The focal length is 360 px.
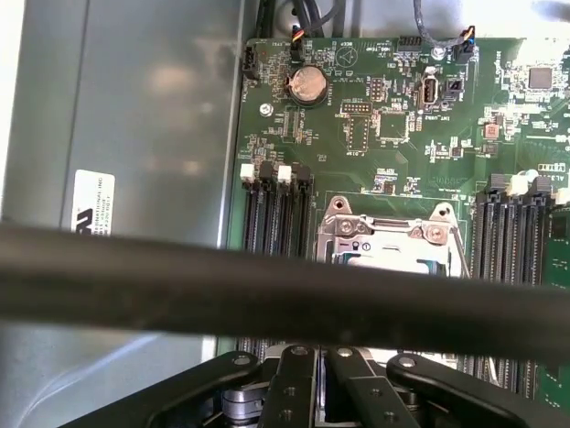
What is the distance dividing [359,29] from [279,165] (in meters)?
0.098

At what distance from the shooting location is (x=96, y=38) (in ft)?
0.320

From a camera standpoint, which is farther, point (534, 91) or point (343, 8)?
point (343, 8)

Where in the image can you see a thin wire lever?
(459, 255)

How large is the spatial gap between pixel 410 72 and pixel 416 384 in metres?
0.163

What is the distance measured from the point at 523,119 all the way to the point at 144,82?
0.186m

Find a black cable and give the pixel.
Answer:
(285,285)

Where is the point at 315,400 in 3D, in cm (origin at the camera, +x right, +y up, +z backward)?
(0.7, -4.5, -8.7)

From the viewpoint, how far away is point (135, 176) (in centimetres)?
12.2

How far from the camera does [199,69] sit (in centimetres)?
16.6

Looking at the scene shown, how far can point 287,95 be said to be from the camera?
20.9 cm

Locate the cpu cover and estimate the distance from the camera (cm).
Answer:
[387, 234], 18.9 cm

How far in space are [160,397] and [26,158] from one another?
0.206 feet

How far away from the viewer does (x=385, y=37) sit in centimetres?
21.6

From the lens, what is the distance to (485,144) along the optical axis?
0.625 ft

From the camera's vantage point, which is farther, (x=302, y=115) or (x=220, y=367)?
(x=302, y=115)

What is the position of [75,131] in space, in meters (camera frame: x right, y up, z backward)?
(-0.054, 0.021, -0.093)

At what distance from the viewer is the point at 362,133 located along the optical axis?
7.94 inches

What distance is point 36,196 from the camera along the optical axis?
8.3cm

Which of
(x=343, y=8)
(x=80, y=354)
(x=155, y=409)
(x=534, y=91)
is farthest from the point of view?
(x=343, y=8)
